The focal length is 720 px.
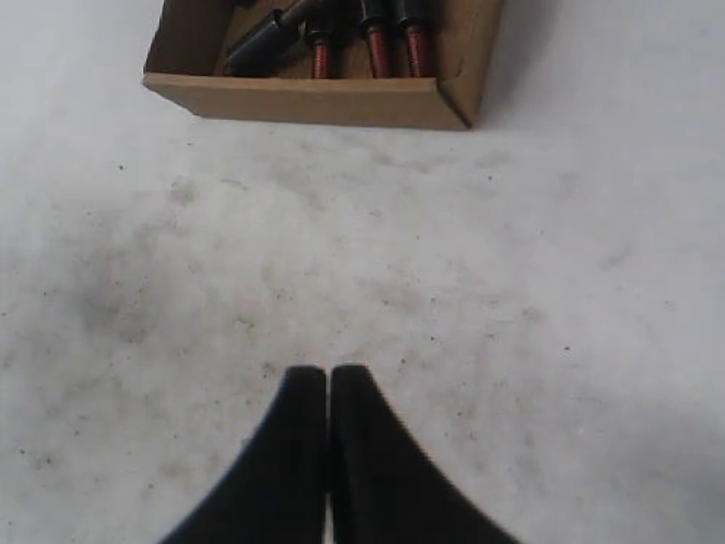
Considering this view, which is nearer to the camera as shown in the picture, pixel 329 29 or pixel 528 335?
pixel 528 335

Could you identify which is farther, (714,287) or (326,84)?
(326,84)

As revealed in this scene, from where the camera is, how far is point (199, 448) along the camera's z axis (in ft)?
0.983

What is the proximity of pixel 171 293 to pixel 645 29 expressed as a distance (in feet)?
0.745

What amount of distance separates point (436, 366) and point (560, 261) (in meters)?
0.058

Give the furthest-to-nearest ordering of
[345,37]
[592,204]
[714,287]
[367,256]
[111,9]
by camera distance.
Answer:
[111,9] → [345,37] → [367,256] → [592,204] → [714,287]

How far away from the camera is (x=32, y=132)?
409 mm

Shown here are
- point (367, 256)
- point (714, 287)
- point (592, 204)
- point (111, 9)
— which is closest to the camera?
point (714, 287)

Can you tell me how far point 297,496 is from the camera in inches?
3.14

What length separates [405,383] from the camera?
0.269m

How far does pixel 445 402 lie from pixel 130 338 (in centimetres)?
15.5

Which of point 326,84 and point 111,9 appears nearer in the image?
point 326,84

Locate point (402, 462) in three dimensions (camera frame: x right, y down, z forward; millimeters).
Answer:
(5, 23, 88)

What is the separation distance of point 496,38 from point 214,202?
0.147m

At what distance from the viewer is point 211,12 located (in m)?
0.354

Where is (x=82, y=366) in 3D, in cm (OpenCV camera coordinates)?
(-13.3, 4.5, 34.0)

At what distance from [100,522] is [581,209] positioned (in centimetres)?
23.5

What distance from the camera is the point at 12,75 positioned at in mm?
435

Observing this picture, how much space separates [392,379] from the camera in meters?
0.272

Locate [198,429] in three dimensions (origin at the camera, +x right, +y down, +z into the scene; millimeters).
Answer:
(-69, 66, 302)

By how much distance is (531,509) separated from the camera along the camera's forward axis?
0.240 meters

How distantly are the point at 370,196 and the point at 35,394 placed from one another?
19.2 centimetres

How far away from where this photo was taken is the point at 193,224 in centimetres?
33.6
